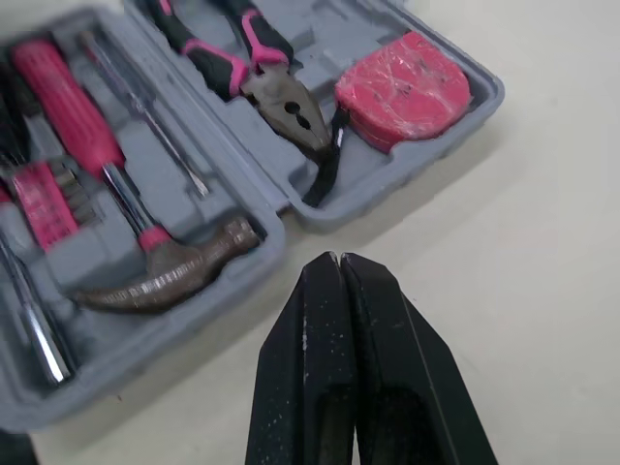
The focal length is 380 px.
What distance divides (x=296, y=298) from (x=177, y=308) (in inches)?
3.29

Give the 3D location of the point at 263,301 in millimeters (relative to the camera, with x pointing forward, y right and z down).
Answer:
(159, -19, 27)

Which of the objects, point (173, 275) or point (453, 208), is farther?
point (453, 208)

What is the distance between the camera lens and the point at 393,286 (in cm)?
7.5

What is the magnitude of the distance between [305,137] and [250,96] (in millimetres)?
39

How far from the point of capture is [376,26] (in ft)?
0.72

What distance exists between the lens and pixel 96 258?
155 mm

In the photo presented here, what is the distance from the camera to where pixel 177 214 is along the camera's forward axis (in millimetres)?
164

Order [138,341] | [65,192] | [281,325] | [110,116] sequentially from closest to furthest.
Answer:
[281,325] < [138,341] < [65,192] < [110,116]

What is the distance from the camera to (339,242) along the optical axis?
0.17 metres

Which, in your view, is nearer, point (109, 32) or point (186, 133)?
point (186, 133)

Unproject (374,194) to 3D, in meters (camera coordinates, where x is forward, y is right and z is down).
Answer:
(0.158, 0.027, -0.018)

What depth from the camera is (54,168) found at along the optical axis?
0.579 ft

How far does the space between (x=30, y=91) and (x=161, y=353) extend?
15.8cm

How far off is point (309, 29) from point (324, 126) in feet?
0.25

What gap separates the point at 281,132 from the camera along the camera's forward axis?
178mm

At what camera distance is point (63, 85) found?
0.19 m

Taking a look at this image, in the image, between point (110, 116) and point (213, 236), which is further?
point (110, 116)

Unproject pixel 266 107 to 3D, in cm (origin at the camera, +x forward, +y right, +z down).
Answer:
(18.2, -2.1, -6.3)

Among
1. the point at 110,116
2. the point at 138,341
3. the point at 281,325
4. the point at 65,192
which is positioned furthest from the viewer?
the point at 110,116

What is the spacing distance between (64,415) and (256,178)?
11.2 centimetres

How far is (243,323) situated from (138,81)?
142 millimetres

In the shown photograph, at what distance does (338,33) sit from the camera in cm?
21.6
